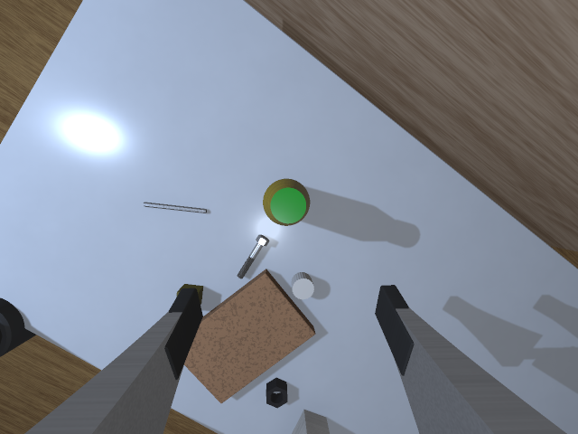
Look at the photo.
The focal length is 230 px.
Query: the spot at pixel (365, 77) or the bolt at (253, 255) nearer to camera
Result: the bolt at (253, 255)
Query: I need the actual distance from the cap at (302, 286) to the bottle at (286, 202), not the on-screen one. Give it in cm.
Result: 16.9 cm
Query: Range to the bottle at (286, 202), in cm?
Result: 19.2 cm
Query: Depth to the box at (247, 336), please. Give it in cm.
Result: 33.0 cm
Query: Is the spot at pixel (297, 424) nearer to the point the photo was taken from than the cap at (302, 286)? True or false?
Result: false
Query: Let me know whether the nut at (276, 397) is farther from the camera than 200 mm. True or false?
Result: true
